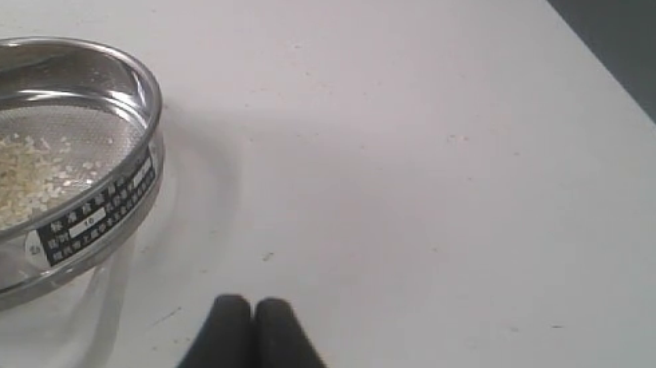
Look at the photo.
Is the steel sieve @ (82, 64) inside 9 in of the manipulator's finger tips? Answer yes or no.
No

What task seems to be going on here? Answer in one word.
Sifting

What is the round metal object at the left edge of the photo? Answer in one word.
Sieve

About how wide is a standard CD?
A standard CD is about 12 centimetres across.

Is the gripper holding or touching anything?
No, the gripper's dark fingers are closed together and not holding anything.

